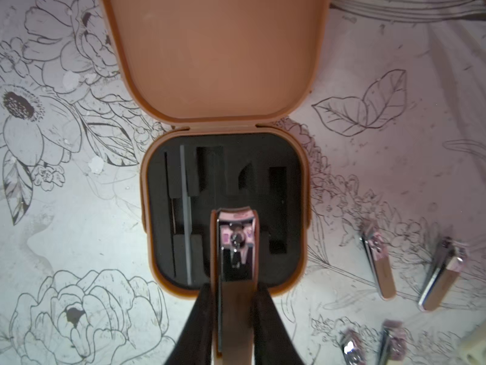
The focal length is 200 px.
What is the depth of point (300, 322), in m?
0.160
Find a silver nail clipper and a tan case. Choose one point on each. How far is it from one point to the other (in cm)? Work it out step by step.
Silver nail clipper: at (447, 265), depth: about 14.4 cm
Tan case: at (218, 61), depth: about 11.8 cm
Difference in the image plane: about 19.9 cm
Depth difference = 14.4 - 11.8 = 2.6 cm
Straight-line distance = sqrt(difference in the image plane^2 + depth difference^2) = sqrt(19.9^2 + 2.6^2) = 20.1 cm
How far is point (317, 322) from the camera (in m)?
0.160
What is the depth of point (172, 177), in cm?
13.3
